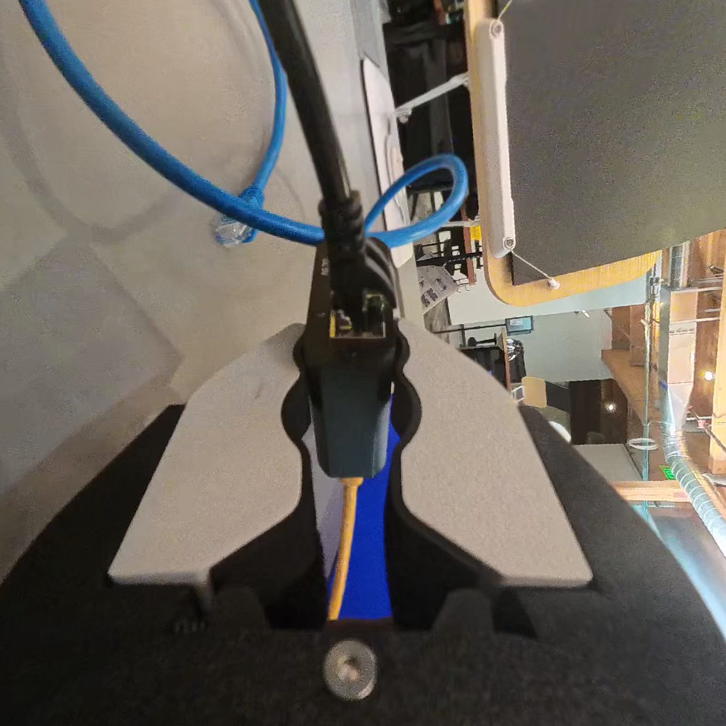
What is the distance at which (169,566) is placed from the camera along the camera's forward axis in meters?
0.063

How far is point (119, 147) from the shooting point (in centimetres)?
14.2

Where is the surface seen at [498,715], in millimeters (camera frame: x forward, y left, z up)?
(46, -14, -36)

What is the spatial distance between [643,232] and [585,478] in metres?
0.565

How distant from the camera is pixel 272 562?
0.226 feet

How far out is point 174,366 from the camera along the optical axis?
15.8 centimetres

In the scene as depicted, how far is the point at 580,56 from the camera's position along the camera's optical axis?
0.443 m

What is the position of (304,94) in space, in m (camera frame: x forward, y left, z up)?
(0.071, 0.010, 0.043)

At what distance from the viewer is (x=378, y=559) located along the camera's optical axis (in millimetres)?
262

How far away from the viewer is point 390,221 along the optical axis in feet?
1.744

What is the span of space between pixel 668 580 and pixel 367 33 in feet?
1.980

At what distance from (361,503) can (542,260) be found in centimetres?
34.0

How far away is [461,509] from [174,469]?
50 mm

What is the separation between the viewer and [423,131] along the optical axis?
65.99 inches

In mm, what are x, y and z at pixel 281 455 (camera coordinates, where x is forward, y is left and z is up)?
(81, 15, -17)

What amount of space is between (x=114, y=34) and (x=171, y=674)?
181mm

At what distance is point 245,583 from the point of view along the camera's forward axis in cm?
6.6
